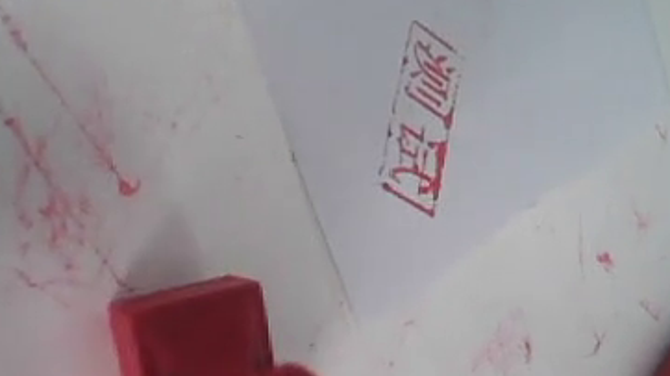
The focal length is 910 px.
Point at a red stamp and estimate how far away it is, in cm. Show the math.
Pixel: (409, 171)
Edge pixels: (405, 201), (439, 38)
Apparent size = sqrt((439 - 405)^2 + (201 - 38)^2) = 167 px
Physical size: about 3.9 cm
Depth = focal length * physical size / apparent size = 910 * 3.9 / 167 = 21.3 cm
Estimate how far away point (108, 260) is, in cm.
15.1
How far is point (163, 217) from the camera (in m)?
0.158
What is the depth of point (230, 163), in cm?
16.8
